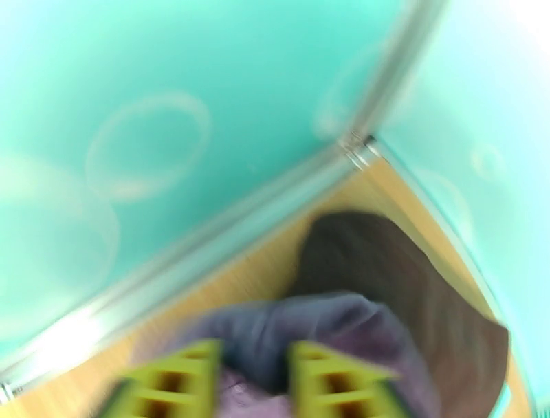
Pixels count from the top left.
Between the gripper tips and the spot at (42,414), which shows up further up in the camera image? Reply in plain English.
In the camera image, the gripper tips appear further up.
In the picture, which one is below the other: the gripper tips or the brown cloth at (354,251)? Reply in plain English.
The gripper tips appear below the brown cloth at (354,251) in the picture.
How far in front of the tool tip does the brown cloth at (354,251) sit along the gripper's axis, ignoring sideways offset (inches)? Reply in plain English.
Looking down the gripper's axis, the fingertips are behind the brown cloth at (354,251) by 5.1 inches.
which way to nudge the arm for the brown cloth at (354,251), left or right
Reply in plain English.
To bring the tool in line with the brown cloth at (354,251), nudge it right.
